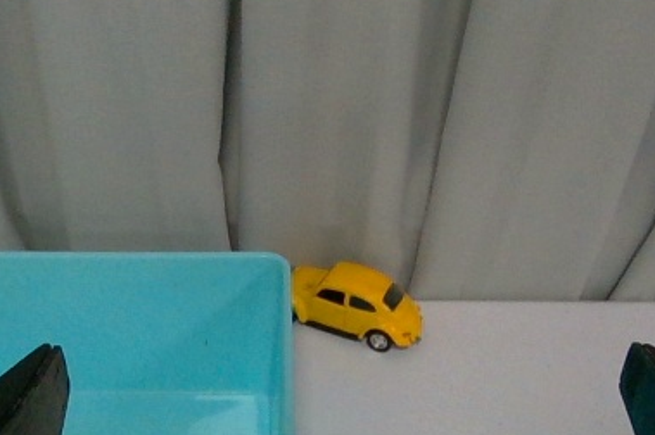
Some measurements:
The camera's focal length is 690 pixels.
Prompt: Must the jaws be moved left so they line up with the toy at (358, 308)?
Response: No

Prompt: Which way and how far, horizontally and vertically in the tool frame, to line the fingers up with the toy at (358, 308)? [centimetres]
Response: right by 4.8, then down by 21.7

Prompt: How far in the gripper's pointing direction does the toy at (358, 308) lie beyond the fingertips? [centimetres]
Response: 28.3

